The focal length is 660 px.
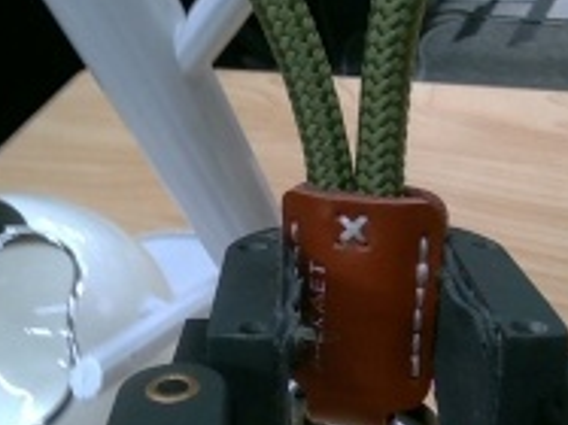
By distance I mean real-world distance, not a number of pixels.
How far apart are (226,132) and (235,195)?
1.4 centimetres

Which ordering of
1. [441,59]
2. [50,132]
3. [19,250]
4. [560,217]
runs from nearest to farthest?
[19,250], [560,217], [50,132], [441,59]

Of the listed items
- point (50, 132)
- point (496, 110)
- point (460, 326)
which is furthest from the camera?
point (50, 132)

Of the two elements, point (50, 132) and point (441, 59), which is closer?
point (50, 132)

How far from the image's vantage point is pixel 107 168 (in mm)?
469

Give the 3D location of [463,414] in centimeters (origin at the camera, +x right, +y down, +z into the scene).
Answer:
(2.2, 2.5, 8.1)

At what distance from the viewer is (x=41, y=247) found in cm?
23.5

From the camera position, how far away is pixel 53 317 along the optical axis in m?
0.292

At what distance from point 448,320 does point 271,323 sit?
0.083ft

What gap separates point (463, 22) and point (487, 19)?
0.058m

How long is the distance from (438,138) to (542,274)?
11.3 cm

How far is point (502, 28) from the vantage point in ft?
5.095

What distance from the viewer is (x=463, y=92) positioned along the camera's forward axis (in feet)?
1.271

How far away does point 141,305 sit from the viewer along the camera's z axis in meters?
0.240

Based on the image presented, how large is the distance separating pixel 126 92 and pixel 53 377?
0.213 meters

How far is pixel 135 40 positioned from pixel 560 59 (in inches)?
57.74

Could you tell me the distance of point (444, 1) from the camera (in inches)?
67.48

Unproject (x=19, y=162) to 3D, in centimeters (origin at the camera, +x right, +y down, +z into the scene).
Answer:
(-20.4, -3.8, 52.0)

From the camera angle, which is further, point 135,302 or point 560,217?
point 560,217

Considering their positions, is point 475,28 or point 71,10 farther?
point 475,28

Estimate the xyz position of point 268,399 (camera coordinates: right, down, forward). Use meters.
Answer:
(-0.002, 0.021, 0.074)

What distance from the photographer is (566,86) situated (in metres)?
1.345

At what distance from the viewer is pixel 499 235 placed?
30.5 centimetres
